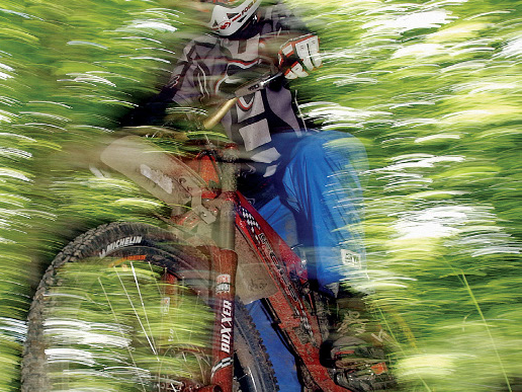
**Question:** Is the riding glove more than 1m from where the picture was taken?
**Answer:** Yes.

**Question:** Would you say the suspension fork lies more than 4m from where the camera is?
**Answer:** No.

**Question:** Estimate how far from the lens the point at (x=327, y=243) is. Tell me briefly.
**Answer:** About 1.89m.

**Question:** Say the depth of the point at (x=166, y=328). Tell me briefly.
**Answer:** Roughly 1.76m.

**Question:** The suspension fork at (x=224, y=298) from the riding glove at (x=299, y=57), distance? Tell me briefly.
**Answer:** About 0.59m.

**Question:** Distance, the point at (x=491, y=58) to the point at (x=104, y=14)? Tell me briefly.
**Answer:** Around 0.92m, point to point.

